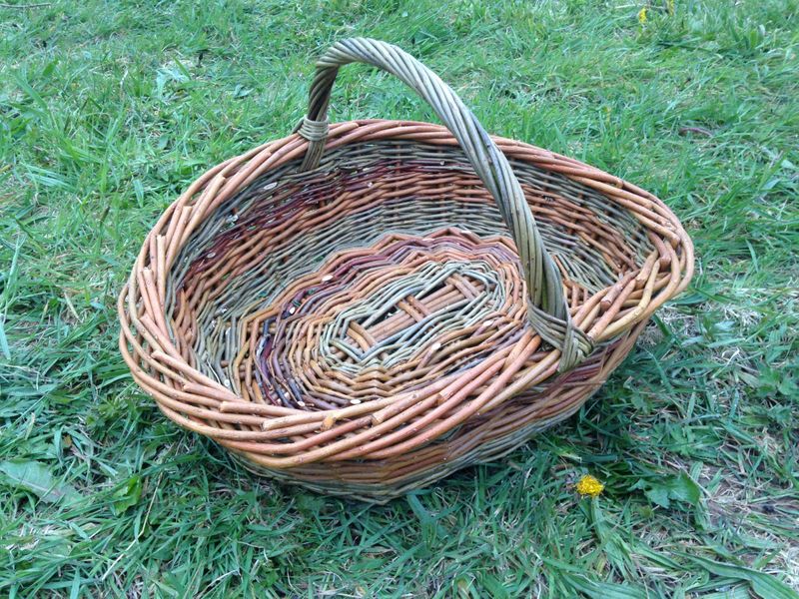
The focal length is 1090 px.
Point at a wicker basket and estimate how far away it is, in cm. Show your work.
Location: (391, 291)
Edges: (123, 334), (690, 247)
Span in pixels = sqrt((690 - 123)^2 + (334 - 247)^2) = 574 px
Real span: about 46.0 cm
Depth = focal length * real span / span in pixels = 1090 * 46.0 / 574 = 87.4 cm
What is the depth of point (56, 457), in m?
0.830
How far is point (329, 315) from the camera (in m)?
0.922
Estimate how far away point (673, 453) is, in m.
0.821
